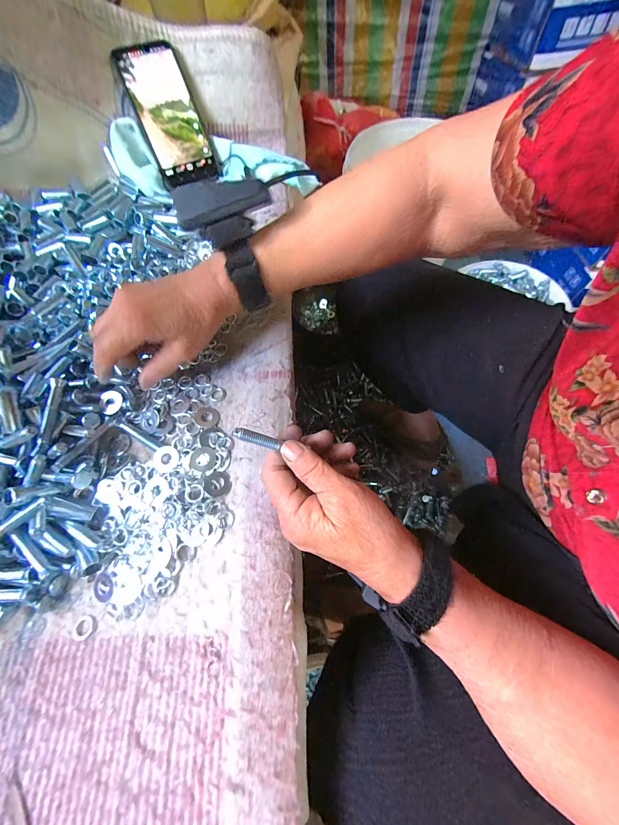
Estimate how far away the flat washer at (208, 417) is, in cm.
27.3
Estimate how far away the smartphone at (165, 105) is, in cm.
37.8
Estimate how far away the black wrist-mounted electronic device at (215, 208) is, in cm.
21.9
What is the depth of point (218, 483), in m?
0.245
